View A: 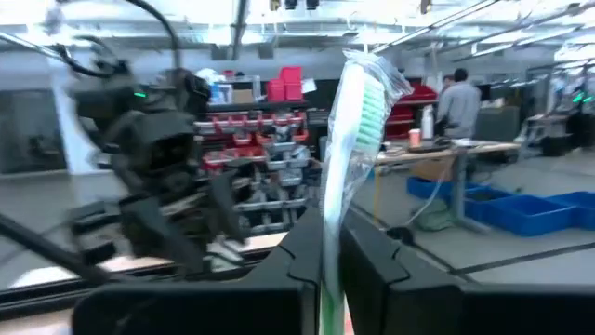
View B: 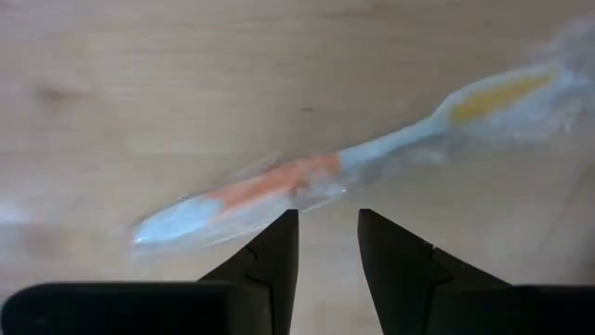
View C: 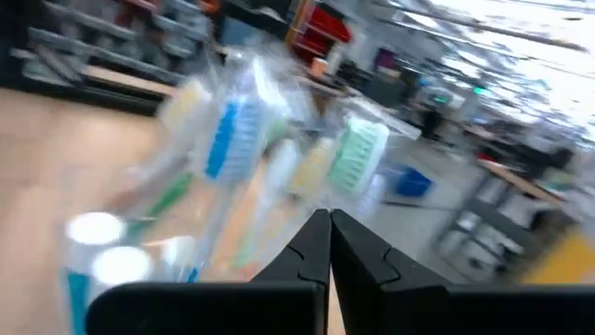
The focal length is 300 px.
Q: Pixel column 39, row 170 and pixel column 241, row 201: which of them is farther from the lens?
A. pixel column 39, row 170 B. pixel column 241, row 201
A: B. pixel column 241, row 201
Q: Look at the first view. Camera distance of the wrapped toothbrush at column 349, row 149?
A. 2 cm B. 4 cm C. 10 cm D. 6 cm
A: C. 10 cm
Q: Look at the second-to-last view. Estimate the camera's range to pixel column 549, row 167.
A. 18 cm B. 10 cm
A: B. 10 cm
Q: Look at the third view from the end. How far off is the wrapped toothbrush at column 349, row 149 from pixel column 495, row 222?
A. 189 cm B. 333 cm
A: B. 333 cm
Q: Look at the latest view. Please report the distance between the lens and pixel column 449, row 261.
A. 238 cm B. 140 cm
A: A. 238 cm
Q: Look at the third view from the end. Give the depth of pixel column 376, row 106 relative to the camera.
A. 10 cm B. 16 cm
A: A. 10 cm
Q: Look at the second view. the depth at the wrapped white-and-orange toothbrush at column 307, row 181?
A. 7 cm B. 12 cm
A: B. 12 cm
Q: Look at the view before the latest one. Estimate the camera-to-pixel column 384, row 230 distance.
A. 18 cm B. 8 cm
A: B. 8 cm
